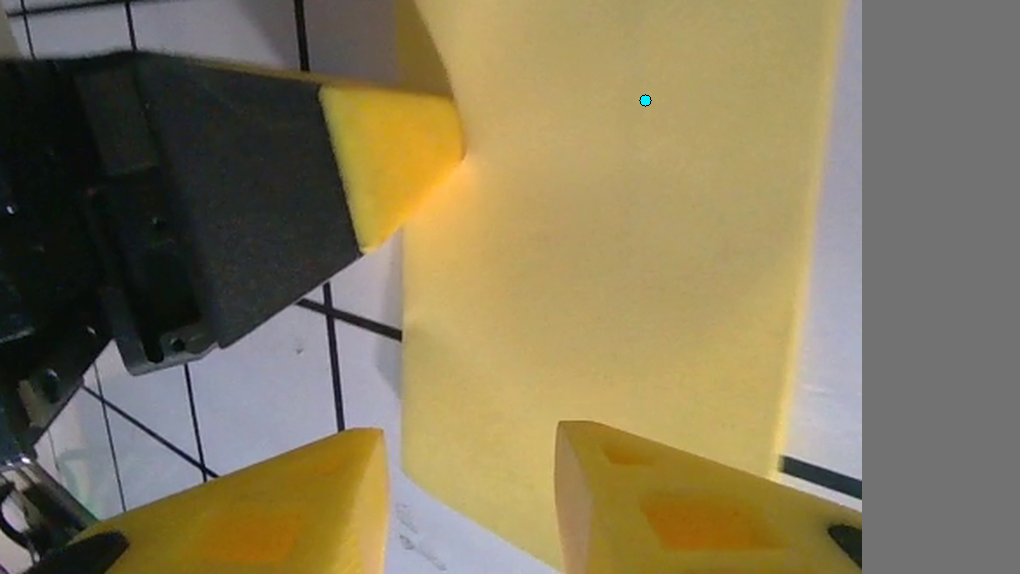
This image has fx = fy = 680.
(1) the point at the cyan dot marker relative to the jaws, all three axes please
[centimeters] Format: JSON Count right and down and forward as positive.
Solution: {"right_cm": 3.5, "down_cm": -3.2, "forward_cm": 6.0}
